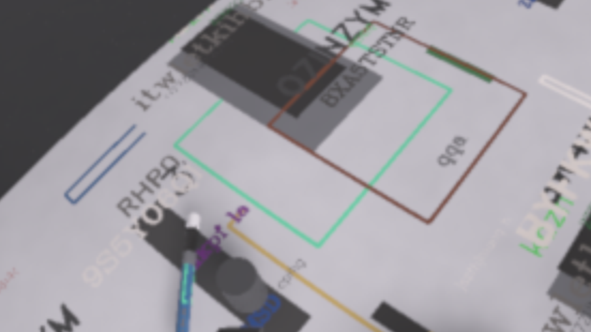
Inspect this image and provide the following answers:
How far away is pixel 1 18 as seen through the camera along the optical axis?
214.3 cm

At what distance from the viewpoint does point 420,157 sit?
0.408 metres

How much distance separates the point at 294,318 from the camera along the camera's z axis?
0.363m

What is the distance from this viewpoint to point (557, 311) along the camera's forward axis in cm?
33.2

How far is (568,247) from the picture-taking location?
0.352 m

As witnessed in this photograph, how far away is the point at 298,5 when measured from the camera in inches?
20.18

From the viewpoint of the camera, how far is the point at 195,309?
37.7 centimetres
